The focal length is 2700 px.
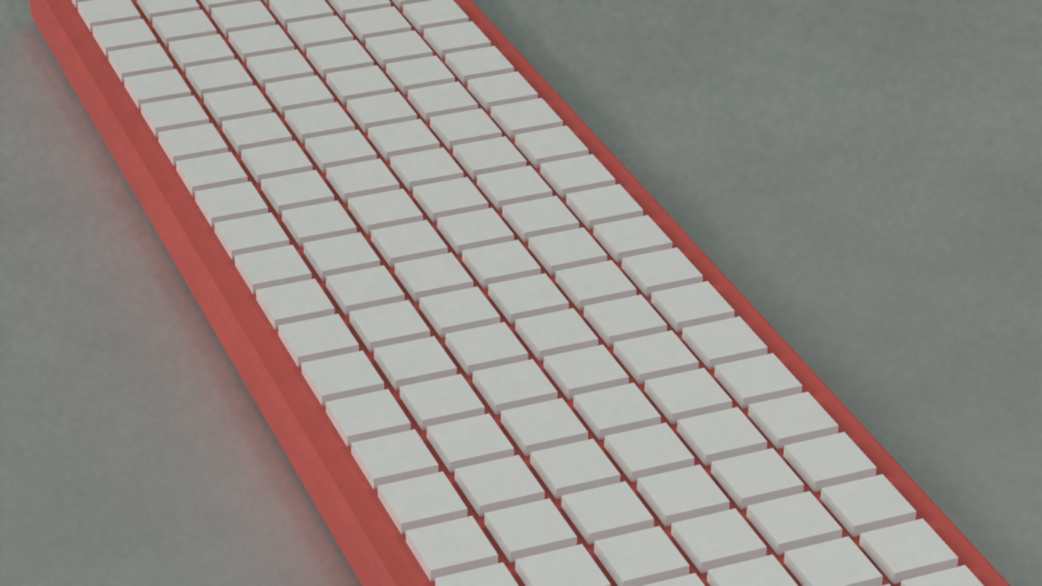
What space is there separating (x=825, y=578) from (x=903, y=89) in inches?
11.08

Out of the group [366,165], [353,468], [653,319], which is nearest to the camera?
[353,468]

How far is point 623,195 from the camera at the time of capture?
2.439ft

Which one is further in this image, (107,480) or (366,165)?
(366,165)

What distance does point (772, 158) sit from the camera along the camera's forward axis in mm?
800

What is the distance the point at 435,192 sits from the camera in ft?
2.442

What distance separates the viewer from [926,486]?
654mm

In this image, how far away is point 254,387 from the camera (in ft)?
2.224

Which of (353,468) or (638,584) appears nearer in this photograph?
(638,584)

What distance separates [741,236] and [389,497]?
7.08 inches

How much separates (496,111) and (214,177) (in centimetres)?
8.8

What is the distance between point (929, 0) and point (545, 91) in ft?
0.533

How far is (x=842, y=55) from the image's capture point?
86.1 centimetres

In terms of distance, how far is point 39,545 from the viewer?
0.630 meters

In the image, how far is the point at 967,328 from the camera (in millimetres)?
718

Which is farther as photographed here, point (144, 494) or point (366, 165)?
point (366, 165)

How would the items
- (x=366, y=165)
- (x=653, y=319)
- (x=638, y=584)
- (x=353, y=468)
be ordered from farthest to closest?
(x=366, y=165) → (x=653, y=319) → (x=353, y=468) → (x=638, y=584)

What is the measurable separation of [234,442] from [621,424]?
9.7cm

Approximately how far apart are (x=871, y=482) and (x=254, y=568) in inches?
5.66

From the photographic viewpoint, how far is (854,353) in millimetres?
706

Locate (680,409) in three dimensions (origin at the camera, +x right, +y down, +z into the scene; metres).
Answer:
(0.038, 0.028, 0.651)

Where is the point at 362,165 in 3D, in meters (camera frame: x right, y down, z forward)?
(-0.044, -0.036, 0.757)

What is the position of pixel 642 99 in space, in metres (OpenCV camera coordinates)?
(0.038, -0.060, 0.833)
